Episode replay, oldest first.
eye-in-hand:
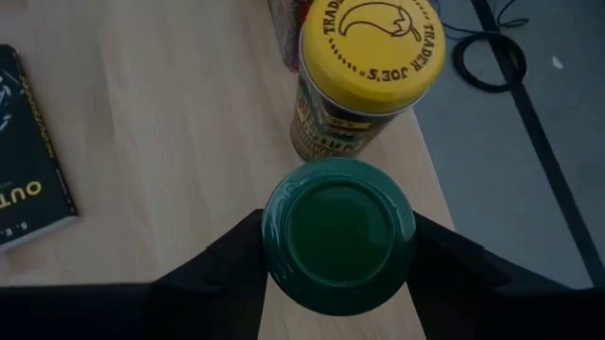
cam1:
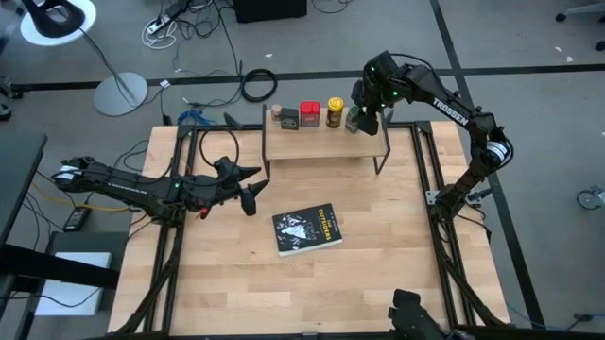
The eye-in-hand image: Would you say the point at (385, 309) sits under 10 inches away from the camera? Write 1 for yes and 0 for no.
1

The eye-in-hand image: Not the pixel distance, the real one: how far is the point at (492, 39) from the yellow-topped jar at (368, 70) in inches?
~59.6 inches

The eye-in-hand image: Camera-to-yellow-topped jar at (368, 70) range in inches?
~3.7 inches

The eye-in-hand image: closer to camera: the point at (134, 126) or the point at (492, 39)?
the point at (134, 126)

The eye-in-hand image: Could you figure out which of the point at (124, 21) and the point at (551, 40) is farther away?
the point at (551, 40)

